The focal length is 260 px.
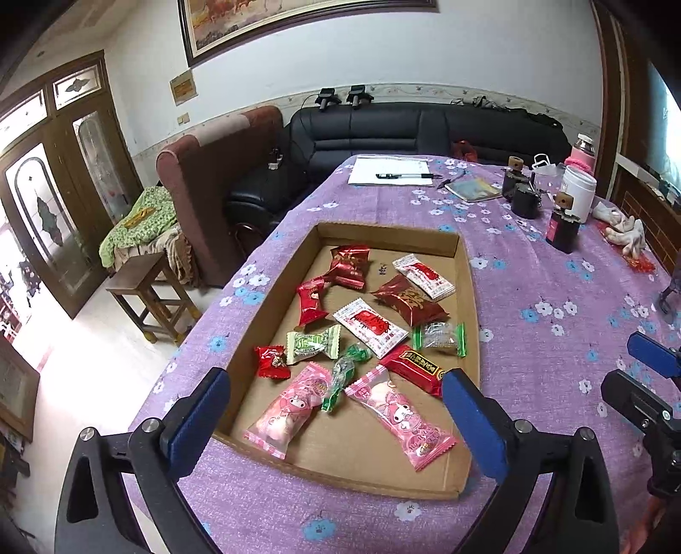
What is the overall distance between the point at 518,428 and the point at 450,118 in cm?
158.4

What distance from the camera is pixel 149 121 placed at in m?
1.75

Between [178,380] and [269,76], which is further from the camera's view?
[269,76]

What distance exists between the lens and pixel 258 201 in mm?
1208

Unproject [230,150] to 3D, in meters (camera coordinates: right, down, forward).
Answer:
(-0.581, -0.786, 1.192)

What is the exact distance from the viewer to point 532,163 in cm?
104.6

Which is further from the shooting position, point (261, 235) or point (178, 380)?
point (261, 235)

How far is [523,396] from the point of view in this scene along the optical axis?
187 millimetres

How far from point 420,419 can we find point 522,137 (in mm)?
1640

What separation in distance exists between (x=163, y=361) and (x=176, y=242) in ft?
2.23

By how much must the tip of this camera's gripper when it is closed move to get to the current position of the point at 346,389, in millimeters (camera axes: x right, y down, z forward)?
(9, 47, 82)

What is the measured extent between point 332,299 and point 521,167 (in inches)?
19.16

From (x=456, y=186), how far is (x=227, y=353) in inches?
20.71

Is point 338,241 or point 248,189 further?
point 248,189

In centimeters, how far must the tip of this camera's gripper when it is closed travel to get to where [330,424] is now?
10.3

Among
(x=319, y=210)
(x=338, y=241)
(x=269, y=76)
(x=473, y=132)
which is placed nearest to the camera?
(x=338, y=241)

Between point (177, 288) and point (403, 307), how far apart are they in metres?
1.31

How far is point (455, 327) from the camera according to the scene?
24.1 centimetres

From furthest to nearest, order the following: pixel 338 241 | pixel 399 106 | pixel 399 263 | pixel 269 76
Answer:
pixel 269 76 > pixel 399 106 > pixel 338 241 > pixel 399 263

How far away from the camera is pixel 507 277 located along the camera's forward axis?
11.60 inches

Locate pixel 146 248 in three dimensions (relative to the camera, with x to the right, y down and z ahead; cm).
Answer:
(-129.2, -30.7, 141.3)

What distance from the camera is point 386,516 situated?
0.14m

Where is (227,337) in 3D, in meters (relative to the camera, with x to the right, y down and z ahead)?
(-0.124, 0.049, 0.276)

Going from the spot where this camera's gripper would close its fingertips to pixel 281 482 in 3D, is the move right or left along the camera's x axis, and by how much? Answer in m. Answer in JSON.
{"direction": "left", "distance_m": 0.045}

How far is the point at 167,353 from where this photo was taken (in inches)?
48.32

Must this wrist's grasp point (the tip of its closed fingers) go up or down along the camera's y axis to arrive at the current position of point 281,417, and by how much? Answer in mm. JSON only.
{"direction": "down", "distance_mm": 63}

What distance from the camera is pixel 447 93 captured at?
3.773ft
